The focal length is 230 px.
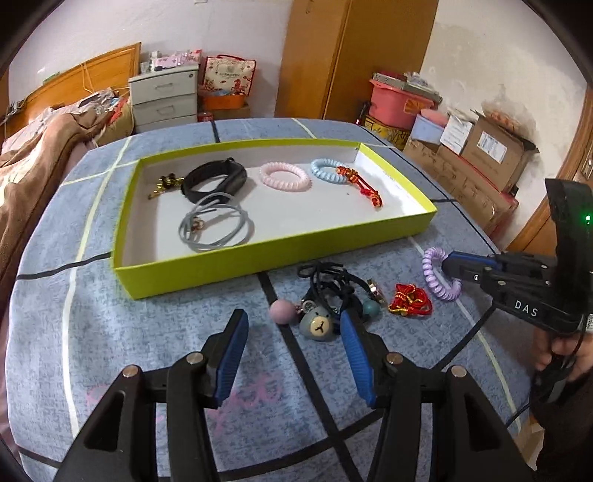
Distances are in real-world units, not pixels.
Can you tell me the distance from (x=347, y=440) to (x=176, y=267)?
0.445 ft

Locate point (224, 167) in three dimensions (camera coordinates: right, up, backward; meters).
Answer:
(-0.072, 0.092, -0.220)

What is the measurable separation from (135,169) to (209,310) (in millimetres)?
155

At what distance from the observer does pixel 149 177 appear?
0.198 m

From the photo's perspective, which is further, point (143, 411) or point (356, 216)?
point (356, 216)

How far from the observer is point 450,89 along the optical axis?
0.722 m

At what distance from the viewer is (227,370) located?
0.077m

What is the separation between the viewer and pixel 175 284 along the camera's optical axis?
5.04 inches

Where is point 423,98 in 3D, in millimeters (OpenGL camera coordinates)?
(632, 764, -778)

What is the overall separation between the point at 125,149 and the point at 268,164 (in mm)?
246

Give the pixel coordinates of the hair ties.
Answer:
(330, 296)

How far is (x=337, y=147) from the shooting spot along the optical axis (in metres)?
0.273

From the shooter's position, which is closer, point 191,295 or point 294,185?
point 191,295

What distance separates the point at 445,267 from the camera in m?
0.177

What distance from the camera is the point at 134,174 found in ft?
0.539

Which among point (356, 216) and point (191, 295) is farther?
point (356, 216)

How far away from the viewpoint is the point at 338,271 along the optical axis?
0.510ft

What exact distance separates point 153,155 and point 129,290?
0.493 feet
